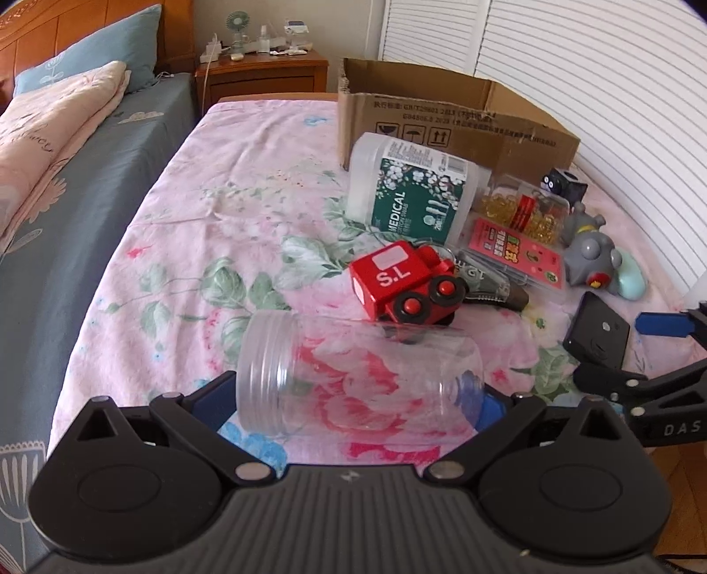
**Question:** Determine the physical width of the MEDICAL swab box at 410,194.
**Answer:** ~81mm

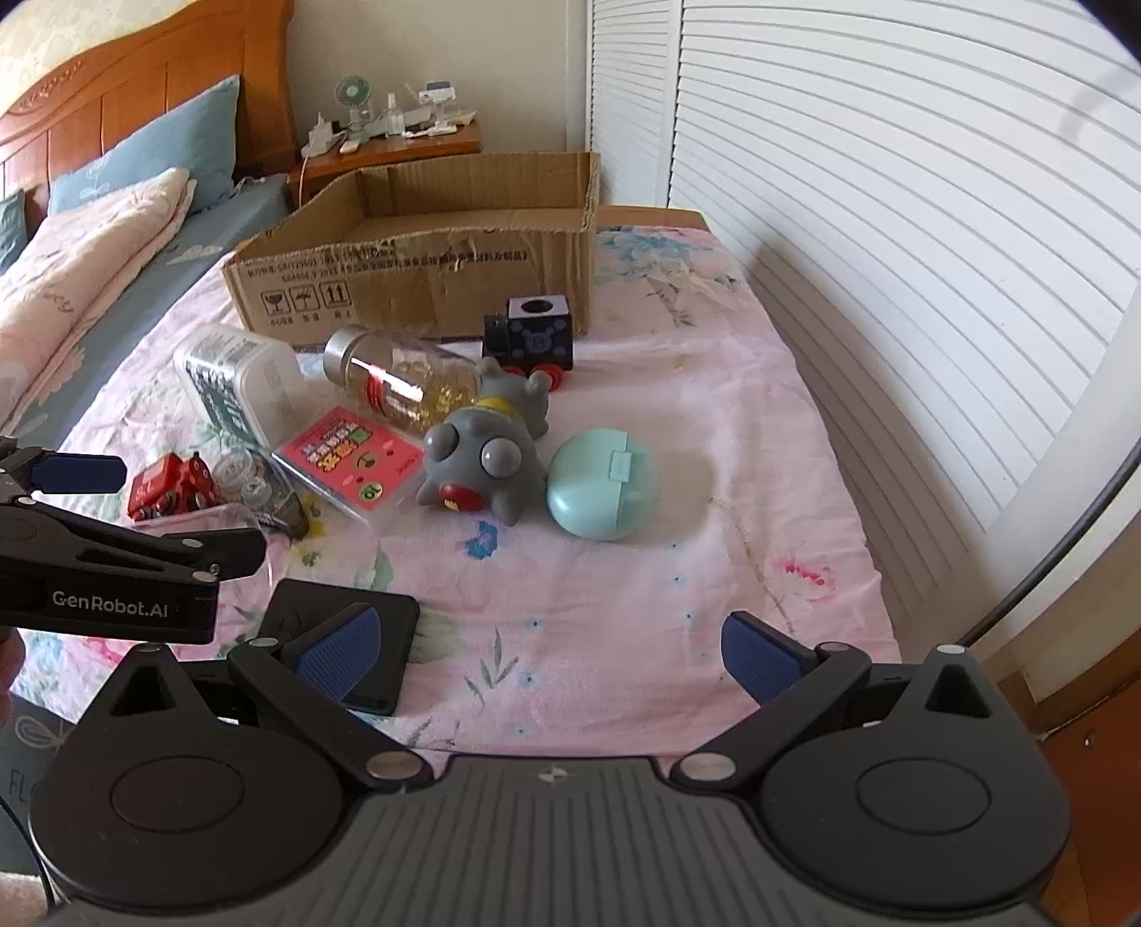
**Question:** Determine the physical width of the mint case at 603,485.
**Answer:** ~48mm

